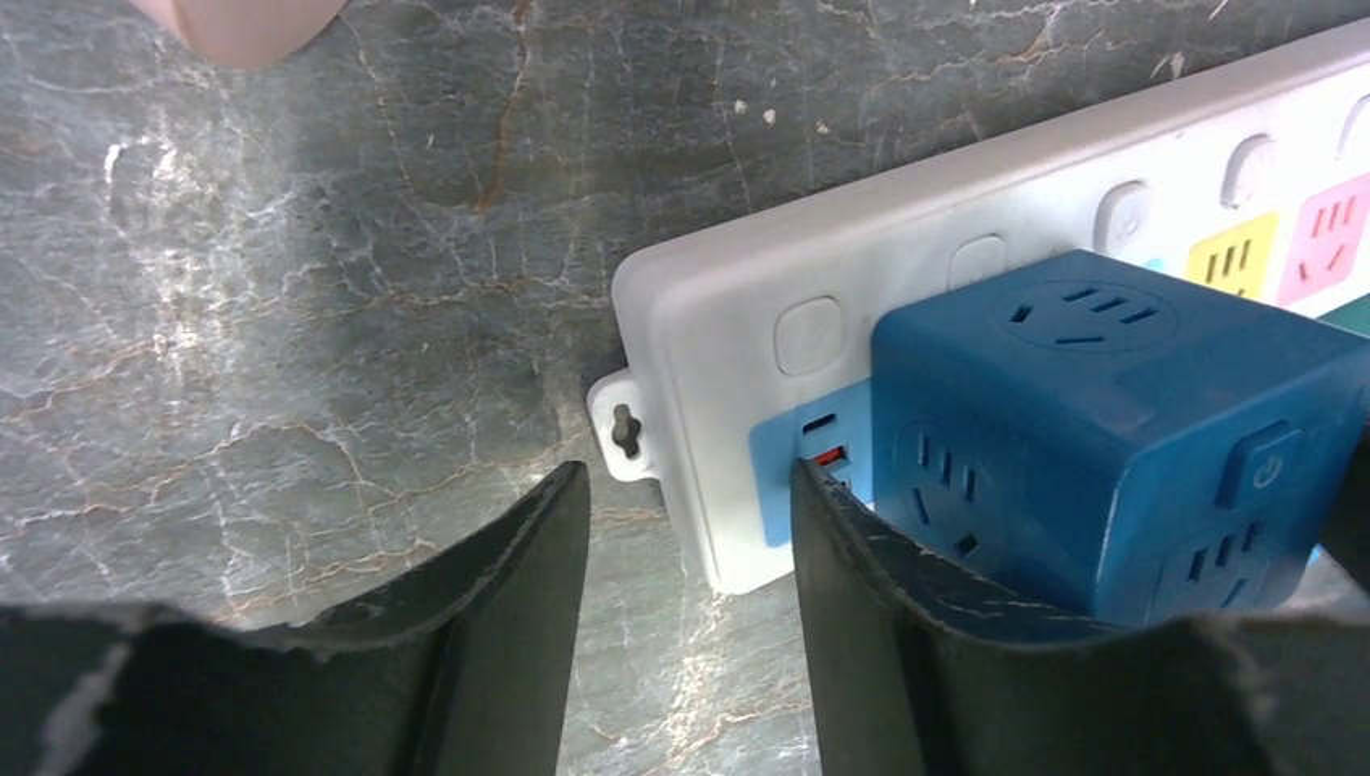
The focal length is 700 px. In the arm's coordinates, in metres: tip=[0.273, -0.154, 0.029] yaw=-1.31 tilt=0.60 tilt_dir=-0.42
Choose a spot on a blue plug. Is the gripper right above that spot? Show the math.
Blue plug: at (1120, 411)
Spot straight below the gripper: (686, 477)
Error right in the image ≈ 0.046 m
Error up in the image ≈ 0.032 m
Image right, in the arm's axes = (cos(yaw), sin(yaw)) = (cos(-1.31), sin(-1.31)) = (0.258, -0.966)
Image up, in the arm's axes = (-sin(yaw), cos(yaw)) = (0.966, 0.258)
Move = error right · image right + error up · image up = 0.046 · (0.258, -0.966) + 0.032 · (0.966, 0.258) = (0.043, -0.036) m
New position = tip + move = (0.273, -0.154) + (0.043, -0.036) = (0.316, -0.190) m
Length of the move = √(0.043² + (-0.036)²) = 0.056 m
Lined up (within 0.02 m)? 0.056 ≥ 0.02, so no
